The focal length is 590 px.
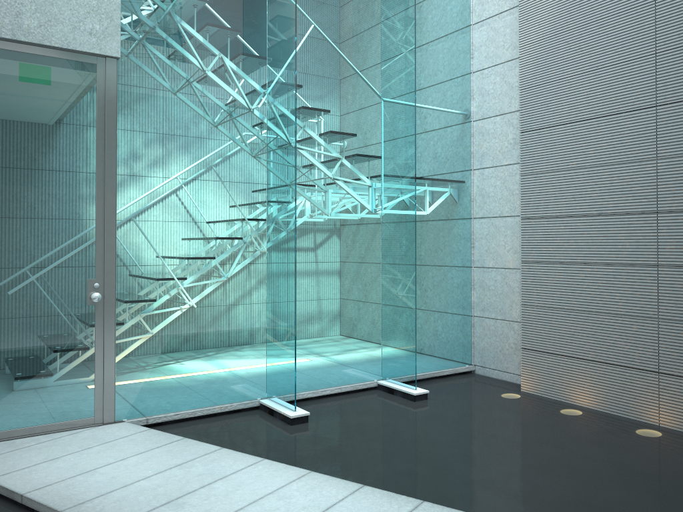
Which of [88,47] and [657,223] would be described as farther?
[657,223]

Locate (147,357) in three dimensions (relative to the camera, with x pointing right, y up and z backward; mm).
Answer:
(-1117, -705, -3409)

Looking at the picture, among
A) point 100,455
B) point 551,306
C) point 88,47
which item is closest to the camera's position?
point 100,455

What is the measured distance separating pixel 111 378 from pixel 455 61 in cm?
347

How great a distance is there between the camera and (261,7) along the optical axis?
12.6ft

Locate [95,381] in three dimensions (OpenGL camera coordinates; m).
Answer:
(-1.35, -0.80, -3.25)

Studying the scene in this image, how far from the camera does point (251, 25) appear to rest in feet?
12.5

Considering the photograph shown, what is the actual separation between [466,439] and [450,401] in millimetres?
781

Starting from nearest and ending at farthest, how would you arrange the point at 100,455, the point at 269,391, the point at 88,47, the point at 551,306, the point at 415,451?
the point at 100,455 → the point at 415,451 → the point at 88,47 → the point at 269,391 → the point at 551,306

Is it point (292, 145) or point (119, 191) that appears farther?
point (292, 145)

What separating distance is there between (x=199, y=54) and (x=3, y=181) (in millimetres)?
1330

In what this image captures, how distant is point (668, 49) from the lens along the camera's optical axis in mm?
3404

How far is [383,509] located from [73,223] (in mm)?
2183

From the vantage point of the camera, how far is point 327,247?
13.5ft

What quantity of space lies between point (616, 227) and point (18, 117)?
3.48m

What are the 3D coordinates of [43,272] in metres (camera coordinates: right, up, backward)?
(-1.57, -0.19, -3.12)

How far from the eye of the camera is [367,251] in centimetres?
430

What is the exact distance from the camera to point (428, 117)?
15.2 ft

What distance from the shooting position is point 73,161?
10.5ft

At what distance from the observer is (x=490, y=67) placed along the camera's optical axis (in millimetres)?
4762

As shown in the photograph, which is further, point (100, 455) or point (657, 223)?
point (657, 223)

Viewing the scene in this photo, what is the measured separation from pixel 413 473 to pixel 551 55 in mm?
2915

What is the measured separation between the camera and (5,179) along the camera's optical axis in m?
3.03
